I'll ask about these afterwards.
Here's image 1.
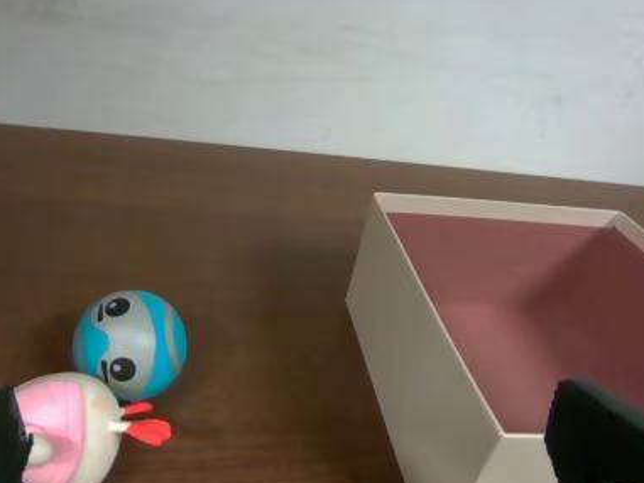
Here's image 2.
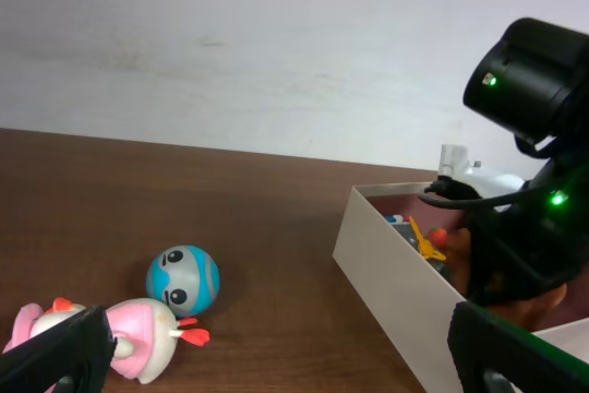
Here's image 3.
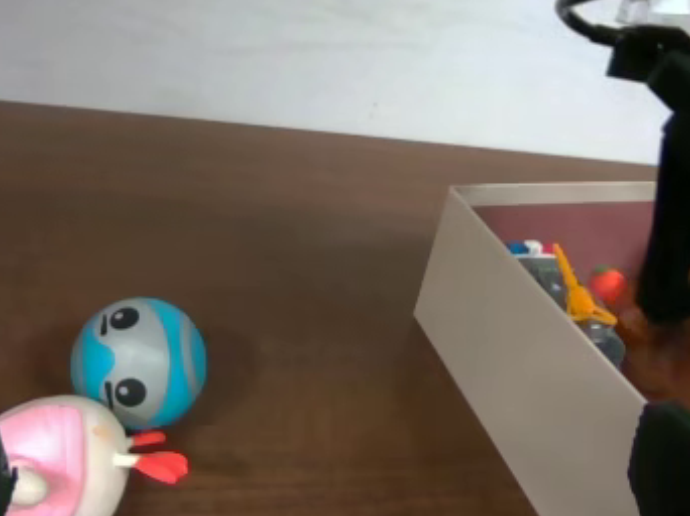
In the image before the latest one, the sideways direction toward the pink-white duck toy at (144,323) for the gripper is left.
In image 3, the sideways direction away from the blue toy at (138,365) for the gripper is right.
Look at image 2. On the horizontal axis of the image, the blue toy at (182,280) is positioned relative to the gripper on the left.
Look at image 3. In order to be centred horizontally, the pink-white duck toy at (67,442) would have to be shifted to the right.
